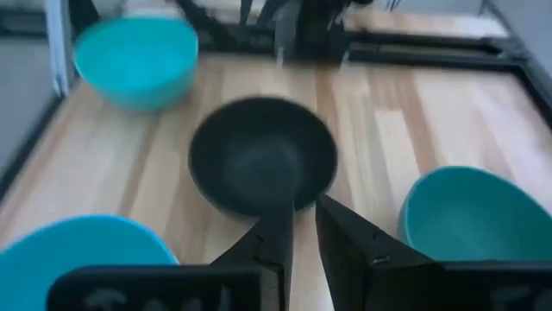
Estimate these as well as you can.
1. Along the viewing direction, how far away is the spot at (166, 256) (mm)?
189 mm
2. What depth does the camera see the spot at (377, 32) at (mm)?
510 mm
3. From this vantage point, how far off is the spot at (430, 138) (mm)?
400 mm
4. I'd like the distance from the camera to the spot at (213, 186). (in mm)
287 mm
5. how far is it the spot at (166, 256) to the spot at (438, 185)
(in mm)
272 mm
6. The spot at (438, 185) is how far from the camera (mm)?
296 mm
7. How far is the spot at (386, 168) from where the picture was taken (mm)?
366 mm
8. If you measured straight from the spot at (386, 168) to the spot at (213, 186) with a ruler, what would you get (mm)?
224 mm
